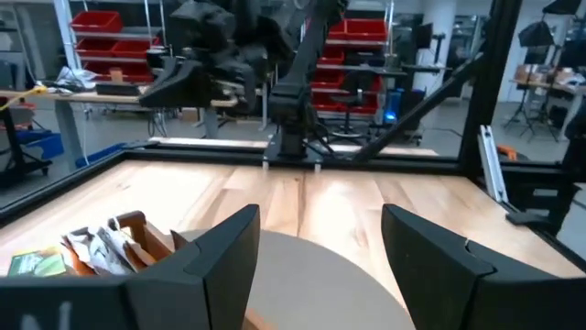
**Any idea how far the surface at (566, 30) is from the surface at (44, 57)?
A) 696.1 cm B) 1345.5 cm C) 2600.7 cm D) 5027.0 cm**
A)

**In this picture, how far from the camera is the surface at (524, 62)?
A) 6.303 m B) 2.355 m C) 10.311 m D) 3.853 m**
D)

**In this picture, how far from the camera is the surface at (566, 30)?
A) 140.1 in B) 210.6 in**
A)

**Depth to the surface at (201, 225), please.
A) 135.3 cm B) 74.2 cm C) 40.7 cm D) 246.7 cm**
C)

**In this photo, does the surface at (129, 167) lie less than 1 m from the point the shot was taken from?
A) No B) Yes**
B)

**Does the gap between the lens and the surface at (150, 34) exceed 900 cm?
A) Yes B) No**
B)

